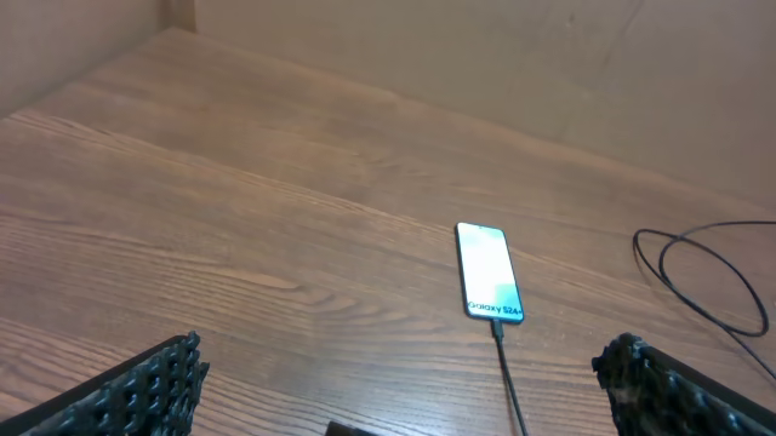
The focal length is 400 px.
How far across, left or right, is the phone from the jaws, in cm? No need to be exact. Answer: 13 to the right
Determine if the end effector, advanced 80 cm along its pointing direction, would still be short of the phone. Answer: no
